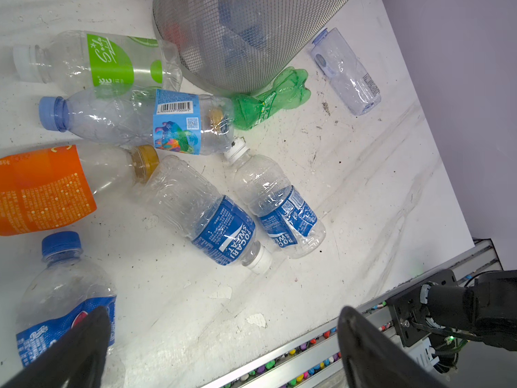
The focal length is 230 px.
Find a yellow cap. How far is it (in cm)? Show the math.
Pixel: (144, 155)
Endpoints: (133, 166), (159, 160)
Size in the image = sqrt((159 - 133)^2 + (166 - 160)^2) = 27 px
Real size ≈ 2.8 cm
Distance from the camera = focal length * real size / size in the image = 230 * 2.8 / 27 = 23.9 cm
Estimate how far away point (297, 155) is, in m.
0.389
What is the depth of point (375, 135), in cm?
48.8
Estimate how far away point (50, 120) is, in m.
0.228
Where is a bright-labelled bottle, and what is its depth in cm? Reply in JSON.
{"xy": [85, 59], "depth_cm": 23.6}
